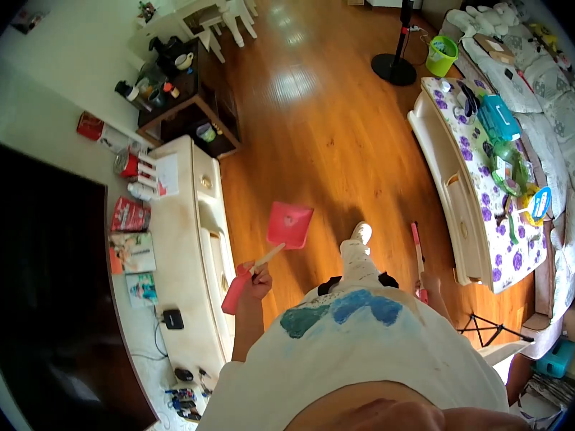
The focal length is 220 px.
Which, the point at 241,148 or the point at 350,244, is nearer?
the point at 350,244

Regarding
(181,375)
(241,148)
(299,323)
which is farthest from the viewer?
(241,148)

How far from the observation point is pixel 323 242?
127.7 centimetres

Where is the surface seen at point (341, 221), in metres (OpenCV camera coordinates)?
(0.325, 0.036, 1.307)

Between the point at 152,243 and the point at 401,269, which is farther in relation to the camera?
the point at 401,269

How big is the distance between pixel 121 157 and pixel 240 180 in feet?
2.656

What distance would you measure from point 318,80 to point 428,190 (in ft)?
3.743

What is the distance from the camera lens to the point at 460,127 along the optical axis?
2.606 ft

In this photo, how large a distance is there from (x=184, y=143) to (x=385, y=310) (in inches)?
45.79

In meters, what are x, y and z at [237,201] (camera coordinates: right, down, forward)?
(-0.335, -0.096, 1.448)

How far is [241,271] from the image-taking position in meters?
0.444

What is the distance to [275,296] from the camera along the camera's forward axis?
1273 mm

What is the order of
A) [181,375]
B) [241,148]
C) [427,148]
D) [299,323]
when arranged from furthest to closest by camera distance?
[241,148]
[427,148]
[181,375]
[299,323]

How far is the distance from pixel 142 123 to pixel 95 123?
27.8 centimetres

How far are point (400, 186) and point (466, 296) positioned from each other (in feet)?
2.989

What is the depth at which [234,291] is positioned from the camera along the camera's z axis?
1.310 feet

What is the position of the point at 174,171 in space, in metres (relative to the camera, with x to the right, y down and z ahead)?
(-0.570, -0.229, 1.005)

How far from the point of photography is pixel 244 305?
0.455 metres

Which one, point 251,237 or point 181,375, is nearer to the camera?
point 181,375

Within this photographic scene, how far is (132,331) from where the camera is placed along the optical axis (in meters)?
0.732

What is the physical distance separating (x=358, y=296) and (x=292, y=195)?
1.104 meters

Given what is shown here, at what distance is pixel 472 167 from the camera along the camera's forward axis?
2.517ft

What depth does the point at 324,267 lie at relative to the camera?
1.247m
